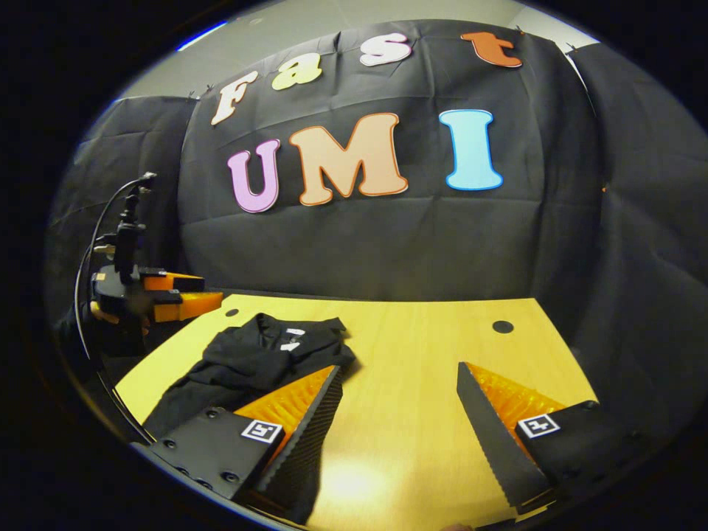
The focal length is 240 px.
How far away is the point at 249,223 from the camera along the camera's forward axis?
2.869 ft

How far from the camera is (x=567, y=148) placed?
1.413 ft

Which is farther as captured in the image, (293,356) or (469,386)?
(293,356)

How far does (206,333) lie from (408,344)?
611 mm

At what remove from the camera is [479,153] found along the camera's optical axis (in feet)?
1.765

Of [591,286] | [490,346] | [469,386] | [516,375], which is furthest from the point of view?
[591,286]

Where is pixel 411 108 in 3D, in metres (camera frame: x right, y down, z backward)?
(0.139, -0.529, -0.558)

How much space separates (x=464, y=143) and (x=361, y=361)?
0.679 m

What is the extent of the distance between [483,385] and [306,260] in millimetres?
789

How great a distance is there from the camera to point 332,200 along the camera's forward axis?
0.740 metres

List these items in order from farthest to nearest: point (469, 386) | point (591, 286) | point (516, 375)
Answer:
point (591, 286)
point (516, 375)
point (469, 386)

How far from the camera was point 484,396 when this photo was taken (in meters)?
0.089

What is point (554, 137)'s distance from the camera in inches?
17.04

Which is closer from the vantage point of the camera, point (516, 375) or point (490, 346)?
point (516, 375)

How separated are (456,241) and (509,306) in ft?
0.869

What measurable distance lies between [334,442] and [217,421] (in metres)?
0.309

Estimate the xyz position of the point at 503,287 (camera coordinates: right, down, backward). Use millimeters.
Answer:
(449, 66, -633)

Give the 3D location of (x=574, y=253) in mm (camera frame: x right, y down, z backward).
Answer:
(669, -67, -520)

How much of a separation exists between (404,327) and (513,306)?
13.10 inches

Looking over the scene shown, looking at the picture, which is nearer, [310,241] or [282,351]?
[282,351]

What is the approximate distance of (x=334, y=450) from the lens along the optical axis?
0.255m

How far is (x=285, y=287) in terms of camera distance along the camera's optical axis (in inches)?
36.31

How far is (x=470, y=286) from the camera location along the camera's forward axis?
67.1cm
